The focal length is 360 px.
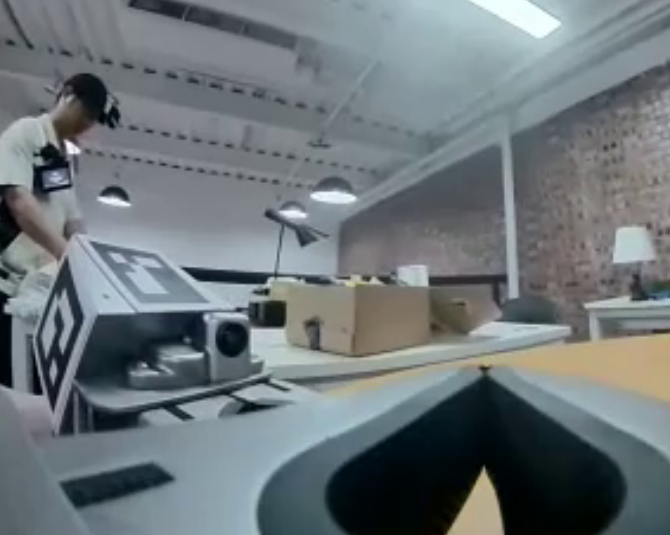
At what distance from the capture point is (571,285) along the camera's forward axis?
221.4cm

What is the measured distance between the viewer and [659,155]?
1429 mm

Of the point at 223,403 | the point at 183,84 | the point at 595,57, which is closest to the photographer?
the point at 223,403

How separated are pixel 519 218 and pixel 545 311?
1.044 meters

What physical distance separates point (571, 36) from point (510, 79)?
616 mm

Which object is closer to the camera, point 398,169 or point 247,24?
point 247,24

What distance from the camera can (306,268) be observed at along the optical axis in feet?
18.045

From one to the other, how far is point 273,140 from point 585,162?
3937 millimetres

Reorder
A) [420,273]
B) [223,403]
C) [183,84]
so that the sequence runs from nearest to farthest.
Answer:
[223,403]
[420,273]
[183,84]

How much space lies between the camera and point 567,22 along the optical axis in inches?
66.91

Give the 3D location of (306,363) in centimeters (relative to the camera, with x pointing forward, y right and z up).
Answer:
(62.3, -4.9, -15.5)

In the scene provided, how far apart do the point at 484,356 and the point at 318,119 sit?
3.658 m

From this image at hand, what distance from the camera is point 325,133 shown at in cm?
379.9

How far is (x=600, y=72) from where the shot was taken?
174.6cm

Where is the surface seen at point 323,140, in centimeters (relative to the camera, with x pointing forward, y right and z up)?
(382.2, -17.8, 133.3)

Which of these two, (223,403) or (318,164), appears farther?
(318,164)

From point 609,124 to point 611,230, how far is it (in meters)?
0.761

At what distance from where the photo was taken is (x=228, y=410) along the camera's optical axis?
0.524 feet

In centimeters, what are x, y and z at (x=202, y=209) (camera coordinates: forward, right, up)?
(518.0, -184.1, 73.0)

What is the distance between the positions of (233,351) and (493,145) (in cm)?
333.1

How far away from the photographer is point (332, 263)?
18.283 ft

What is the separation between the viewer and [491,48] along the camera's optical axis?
229.0 cm

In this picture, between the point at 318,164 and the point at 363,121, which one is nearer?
the point at 363,121
